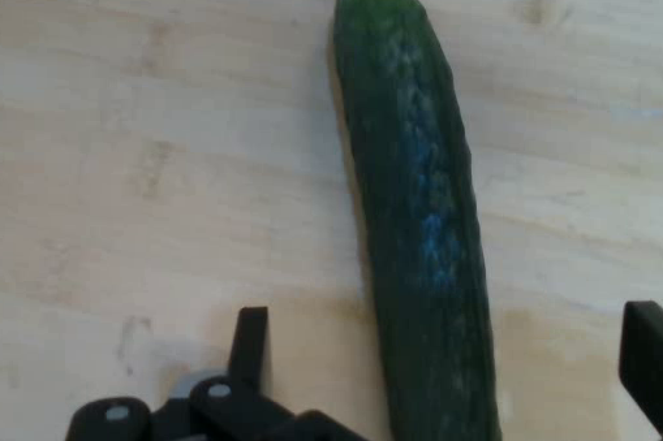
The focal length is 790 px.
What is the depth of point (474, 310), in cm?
25.2
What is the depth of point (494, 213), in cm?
29.3
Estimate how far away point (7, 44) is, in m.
0.34
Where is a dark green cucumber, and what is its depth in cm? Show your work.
Location: (412, 155)
Opposite edges: (364, 214), (473, 197)
Size in the image = sqrt((473 - 364)^2 + (214 - 197)^2) = 110 px
Physical size ≈ 3.7 cm
Distance = focal length * physical size / size in the image = 790 * 3.7 / 110 = 26.6 cm
